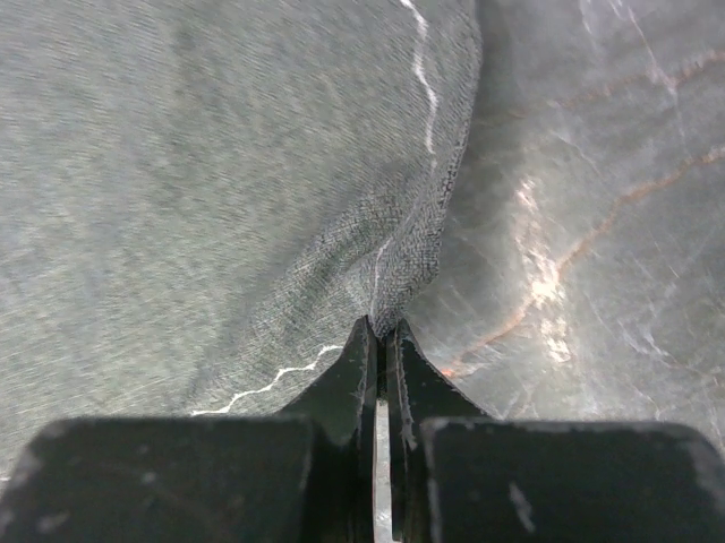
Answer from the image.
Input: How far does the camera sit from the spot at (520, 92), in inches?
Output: 5.8 inches.
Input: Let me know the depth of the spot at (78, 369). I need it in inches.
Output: Somewhere near 8.6 inches.
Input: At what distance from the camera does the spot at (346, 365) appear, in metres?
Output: The spot at (346, 365) sits about 0.103 metres away.
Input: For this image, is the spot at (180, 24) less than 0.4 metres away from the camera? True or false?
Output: true
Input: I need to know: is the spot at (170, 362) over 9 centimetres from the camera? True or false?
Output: true
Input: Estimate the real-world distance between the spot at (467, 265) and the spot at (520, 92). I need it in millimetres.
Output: Best guess: 58 millimetres.
